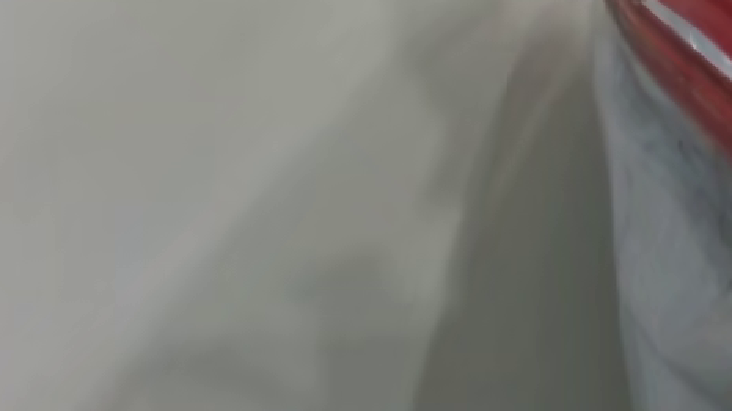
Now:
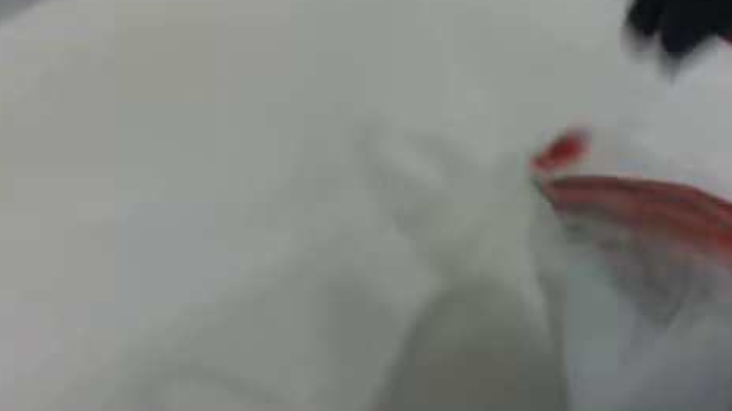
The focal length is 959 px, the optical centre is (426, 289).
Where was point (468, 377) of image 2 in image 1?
[473, 174]
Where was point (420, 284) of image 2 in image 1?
[411, 70]
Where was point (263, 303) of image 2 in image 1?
[221, 101]
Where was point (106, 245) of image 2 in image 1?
[24, 40]
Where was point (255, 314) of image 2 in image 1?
[212, 114]
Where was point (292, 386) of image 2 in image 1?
[262, 196]
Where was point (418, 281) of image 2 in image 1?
[409, 66]
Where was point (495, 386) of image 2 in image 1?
[505, 184]
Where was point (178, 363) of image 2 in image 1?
[121, 175]
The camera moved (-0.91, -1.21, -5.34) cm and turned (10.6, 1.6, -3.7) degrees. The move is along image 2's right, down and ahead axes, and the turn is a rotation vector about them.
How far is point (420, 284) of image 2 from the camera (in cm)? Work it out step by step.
Same point in image 1: (411, 70)
Lens distortion: small
With the camera's turn undone = (411, 70) rotated by (-10.6, -1.6, 3.7) degrees = (393, 250)
Shift in y = 250 - 284 = -34 px
Pixels from centre = 250 - 289 = -39 px
Depth = (focal length * move down - pixels from centre * move ahead) / shift = (959 * (-1.21) - (-39) * (-5.34)) / (-34) = (-1160.39 - 208.26) / (-34) = -1368.65 / (-34) = 40.3 cm
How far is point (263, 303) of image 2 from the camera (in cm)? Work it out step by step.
Same point in image 1: (221, 101)
Lens distortion: small
With the camera's turn undone = (221, 101) rotated by (-10.6, -1.6, 3.7) degrees = (204, 267)
Shift in x = 204 - 263 = -59 px
Pixels from centre = 204 - 426 = -222 px
Depth = (focal length * move right - pixels from centre * move ahead) / shift = (959 * (-0.91) - (-222) * (-5.34)) / (-59) = (-872.69 - 1185.48) / (-59) = -2058.17 / (-59) = 34.9 cm
